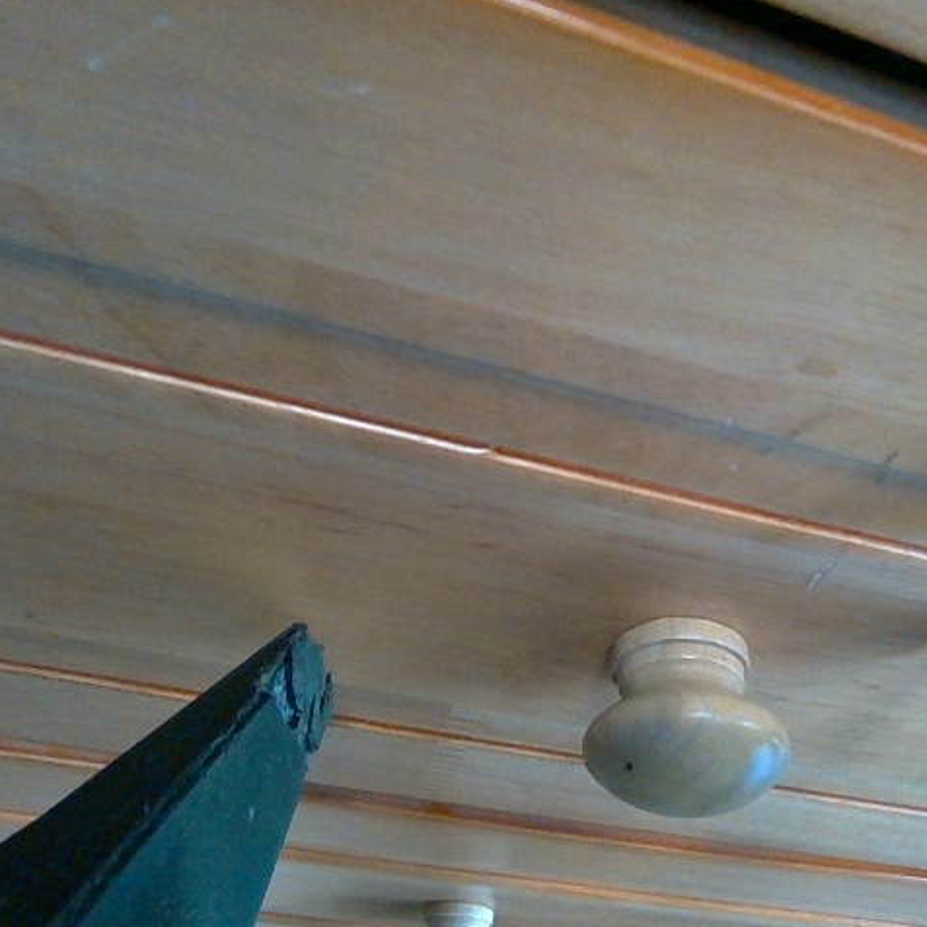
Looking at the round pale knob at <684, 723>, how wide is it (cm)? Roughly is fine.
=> 2 centimeters.
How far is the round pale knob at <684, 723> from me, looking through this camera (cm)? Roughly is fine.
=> 9 centimeters.
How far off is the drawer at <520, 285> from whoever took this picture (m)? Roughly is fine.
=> 0.06 meters.
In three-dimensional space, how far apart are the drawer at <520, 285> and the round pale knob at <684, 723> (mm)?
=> 53 millimeters.
